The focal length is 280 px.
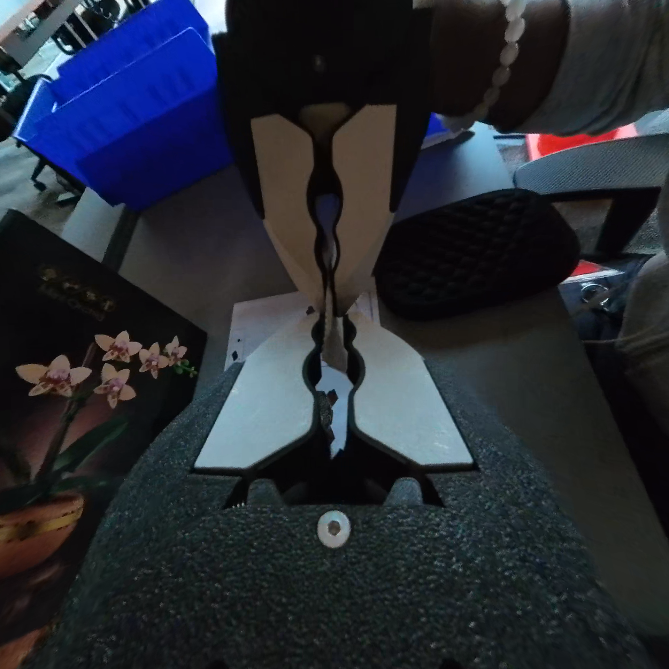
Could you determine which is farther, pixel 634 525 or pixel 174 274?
pixel 174 274

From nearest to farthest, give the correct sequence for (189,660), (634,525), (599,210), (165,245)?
(189,660) < (634,525) < (165,245) < (599,210)

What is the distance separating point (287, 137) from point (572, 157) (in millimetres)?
453

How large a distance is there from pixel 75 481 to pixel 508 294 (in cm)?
36.6

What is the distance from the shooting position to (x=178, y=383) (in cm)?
28.5

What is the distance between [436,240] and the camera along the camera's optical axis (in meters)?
0.288

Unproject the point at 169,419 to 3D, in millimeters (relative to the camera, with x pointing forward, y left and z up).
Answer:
(272, 160, -82)

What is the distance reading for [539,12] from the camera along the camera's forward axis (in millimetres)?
179

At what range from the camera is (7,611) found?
15.7cm

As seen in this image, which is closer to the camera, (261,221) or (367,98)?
(367,98)

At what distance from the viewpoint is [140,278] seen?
41.7cm

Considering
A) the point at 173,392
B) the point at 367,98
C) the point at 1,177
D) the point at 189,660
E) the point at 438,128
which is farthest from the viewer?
the point at 1,177

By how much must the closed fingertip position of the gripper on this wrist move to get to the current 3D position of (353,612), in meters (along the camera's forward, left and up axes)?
(-0.103, -0.003, -0.049)

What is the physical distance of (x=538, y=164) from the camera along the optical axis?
1.279ft

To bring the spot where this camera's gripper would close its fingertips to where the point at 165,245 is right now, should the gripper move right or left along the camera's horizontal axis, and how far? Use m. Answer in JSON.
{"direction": "left", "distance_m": 0.262}

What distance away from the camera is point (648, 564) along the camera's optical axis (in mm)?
170

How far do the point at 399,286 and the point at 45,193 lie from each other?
3.365 m

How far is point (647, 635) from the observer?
0.521 ft

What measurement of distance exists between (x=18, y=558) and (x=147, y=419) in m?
0.103

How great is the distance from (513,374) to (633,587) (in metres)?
0.138

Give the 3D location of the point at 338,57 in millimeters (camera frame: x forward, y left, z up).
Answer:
(110, -1, 108)

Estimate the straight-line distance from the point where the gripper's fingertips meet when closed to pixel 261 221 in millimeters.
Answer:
315

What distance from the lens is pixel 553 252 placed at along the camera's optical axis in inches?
9.80

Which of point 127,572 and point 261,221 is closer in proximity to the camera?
point 127,572

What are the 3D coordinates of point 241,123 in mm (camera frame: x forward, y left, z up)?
(120, 40, 90)

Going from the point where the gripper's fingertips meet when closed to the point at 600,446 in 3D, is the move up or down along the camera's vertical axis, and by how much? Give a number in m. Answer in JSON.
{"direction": "down", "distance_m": 0.088}
